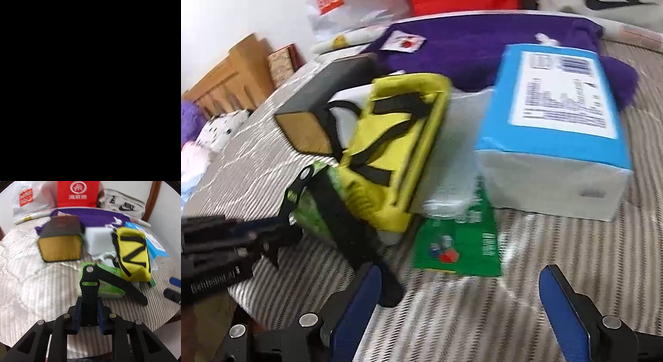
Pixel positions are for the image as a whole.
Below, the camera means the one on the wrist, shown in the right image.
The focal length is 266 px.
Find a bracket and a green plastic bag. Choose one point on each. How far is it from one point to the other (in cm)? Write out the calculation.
Bracket: at (398, 141), depth ≈ 15.9 cm
Green plastic bag: at (460, 246), depth ≈ 16.7 cm
Gap in the image plane ≈ 7.6 cm
Depth gap = 16.7 − 15.9 = 0.8 cm
Total distance = √(gap in the image plane² + depth gap²) = √(7.6² + 0.8²) = 7.6 cm
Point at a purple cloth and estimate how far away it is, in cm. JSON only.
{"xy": [477, 47], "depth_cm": 35.3}
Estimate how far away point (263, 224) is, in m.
0.168
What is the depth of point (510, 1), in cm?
41.3
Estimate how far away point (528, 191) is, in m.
0.159
